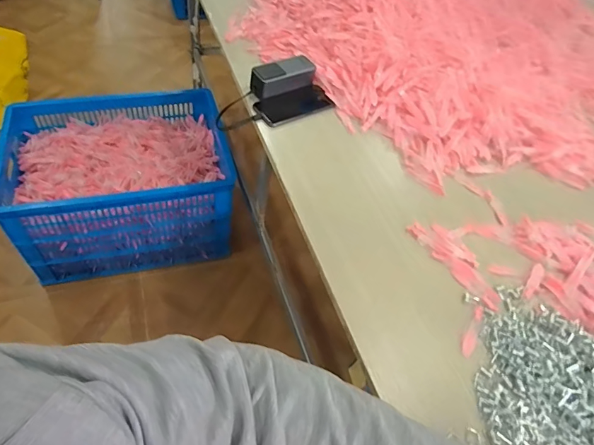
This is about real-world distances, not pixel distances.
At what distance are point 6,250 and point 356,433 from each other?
1450mm

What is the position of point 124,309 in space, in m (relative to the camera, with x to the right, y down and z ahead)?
(-0.601, 0.303, 1.317)

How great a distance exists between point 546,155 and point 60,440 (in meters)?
0.88

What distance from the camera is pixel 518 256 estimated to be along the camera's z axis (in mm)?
656

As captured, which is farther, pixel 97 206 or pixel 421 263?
pixel 97 206

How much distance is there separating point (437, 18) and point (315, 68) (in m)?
0.32

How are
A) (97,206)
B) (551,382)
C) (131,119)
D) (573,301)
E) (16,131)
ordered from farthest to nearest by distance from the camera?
(131,119), (16,131), (97,206), (573,301), (551,382)

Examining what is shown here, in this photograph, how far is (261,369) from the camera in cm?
37.7

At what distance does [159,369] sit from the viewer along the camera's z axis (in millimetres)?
309

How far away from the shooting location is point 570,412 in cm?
50.5

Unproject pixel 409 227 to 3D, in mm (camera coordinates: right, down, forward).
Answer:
(174, 9, 665)

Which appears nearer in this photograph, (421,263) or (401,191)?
(421,263)

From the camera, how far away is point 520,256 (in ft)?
2.15

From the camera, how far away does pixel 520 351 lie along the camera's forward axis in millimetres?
538

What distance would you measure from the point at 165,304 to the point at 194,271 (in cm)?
15.3

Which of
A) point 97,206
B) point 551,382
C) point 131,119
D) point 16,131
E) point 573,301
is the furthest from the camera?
point 131,119

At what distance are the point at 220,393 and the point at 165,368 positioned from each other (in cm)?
5.7

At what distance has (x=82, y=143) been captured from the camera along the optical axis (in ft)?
4.25

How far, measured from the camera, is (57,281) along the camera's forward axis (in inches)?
50.00

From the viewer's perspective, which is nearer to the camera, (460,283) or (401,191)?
(460,283)

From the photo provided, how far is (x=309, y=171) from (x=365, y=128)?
0.17 metres

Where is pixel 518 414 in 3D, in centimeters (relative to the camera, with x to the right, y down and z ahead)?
(25.0, 22.1, 49.8)

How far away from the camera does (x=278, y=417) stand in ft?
1.17
